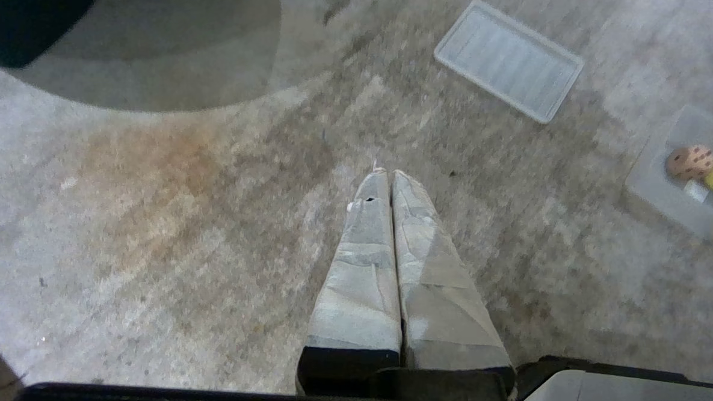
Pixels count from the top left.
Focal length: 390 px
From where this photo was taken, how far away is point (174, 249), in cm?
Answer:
Approx. 65.0 cm.
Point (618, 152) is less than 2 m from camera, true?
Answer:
Yes.
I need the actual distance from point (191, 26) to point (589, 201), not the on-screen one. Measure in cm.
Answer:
Approx. 85.7 cm.
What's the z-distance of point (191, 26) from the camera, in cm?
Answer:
Approx. 78.8 cm.
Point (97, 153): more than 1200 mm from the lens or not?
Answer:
No.
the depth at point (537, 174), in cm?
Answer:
Approx. 73.4 cm.
